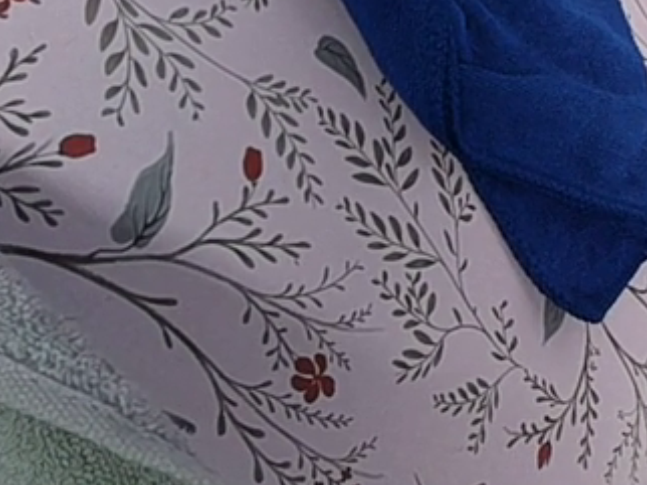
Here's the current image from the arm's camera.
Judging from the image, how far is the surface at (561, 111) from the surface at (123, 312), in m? My estimate is 0.167 m.
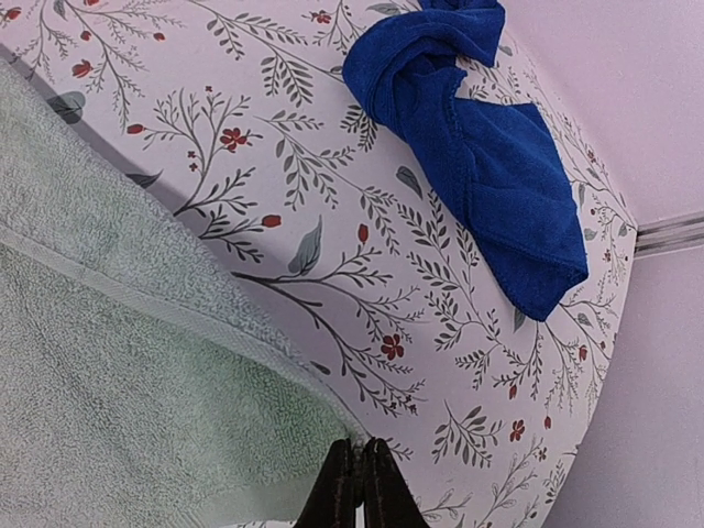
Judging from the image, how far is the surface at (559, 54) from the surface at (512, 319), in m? My estimate is 0.289 m.
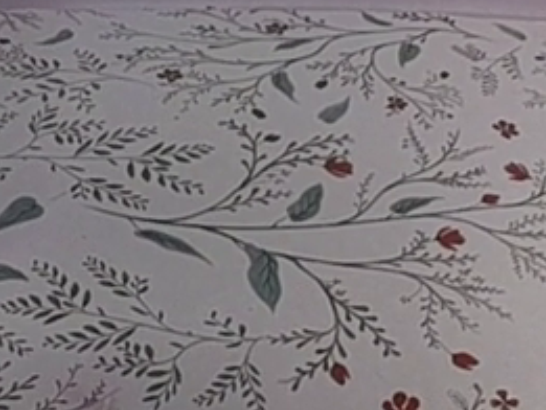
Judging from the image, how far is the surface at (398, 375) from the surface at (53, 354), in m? My estimate is 0.148 m.
